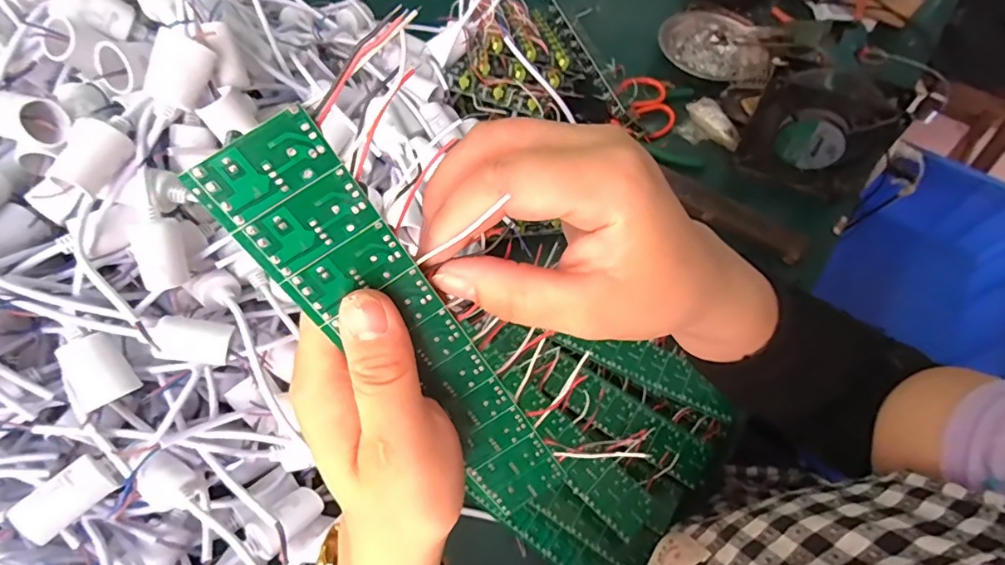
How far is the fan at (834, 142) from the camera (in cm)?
51.1
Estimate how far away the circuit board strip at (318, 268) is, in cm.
19.1
